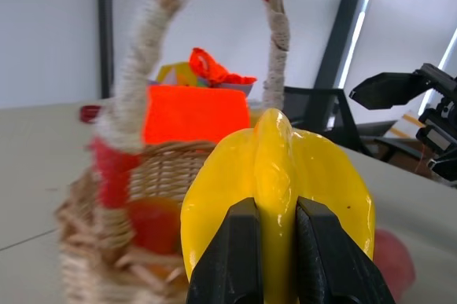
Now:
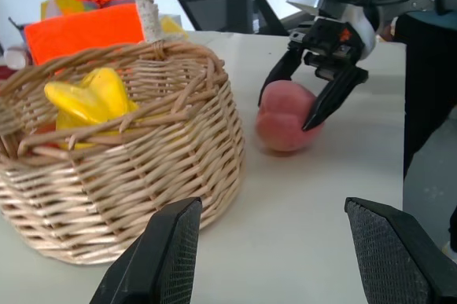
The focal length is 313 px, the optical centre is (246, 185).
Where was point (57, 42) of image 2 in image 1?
[166, 106]
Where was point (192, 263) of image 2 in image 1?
on the gripper
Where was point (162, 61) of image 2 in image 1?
hidden
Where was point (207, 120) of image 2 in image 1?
hidden
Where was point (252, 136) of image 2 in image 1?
hidden
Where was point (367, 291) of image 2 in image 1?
on the gripper
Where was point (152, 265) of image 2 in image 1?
on the gripper
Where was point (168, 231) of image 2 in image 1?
on the gripper
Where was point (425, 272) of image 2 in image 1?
on the gripper
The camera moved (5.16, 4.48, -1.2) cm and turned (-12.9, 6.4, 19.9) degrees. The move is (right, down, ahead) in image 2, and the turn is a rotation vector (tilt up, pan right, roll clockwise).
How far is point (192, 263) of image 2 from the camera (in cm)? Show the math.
Match in image 1: it moves with the camera, so can't triangulate
Estimated depth ~ 8.9 cm
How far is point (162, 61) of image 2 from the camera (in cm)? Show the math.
Match in image 1: hidden, so can't triangulate
Estimated depth ~ 31.0 cm
